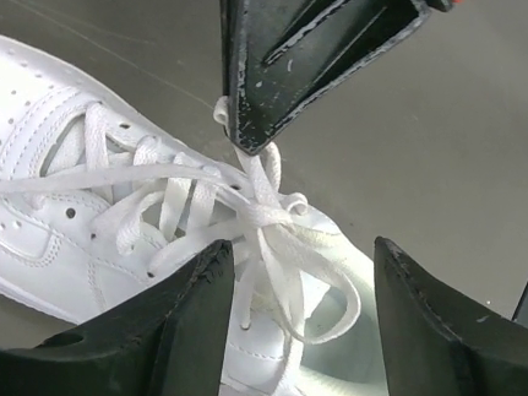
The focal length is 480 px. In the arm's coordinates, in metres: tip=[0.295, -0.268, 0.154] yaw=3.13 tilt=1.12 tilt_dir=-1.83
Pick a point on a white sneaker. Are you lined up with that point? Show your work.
White sneaker: at (41, 183)
Spot straight below the gripper: (267, 255)
Error right in the picture ≈ -0.077 m
Error up in the picture ≈ 0.025 m
Picture right, in the arm's axes = (cos(yaw), sin(yaw)) = (cos(3.13), sin(3.13)) = (-1.000, 0.012)
Picture up, in the arm's axes = (-sin(yaw), cos(yaw)) = (-0.012, -1.000)
Move = error right × picture right + error up × picture up = -0.077 × (-1.000, 0.012) + 0.025 × (-0.012, -1.000) = (0.077, -0.026) m
Target = tip + move = (0.295, -0.268) + (0.077, -0.026) = (0.372, -0.294) m
Distance to move = √(0.077² + (-0.026)²) = 0.081 m
Lined up (within 0.02 m)? 0.081 ≥ 0.02, so no
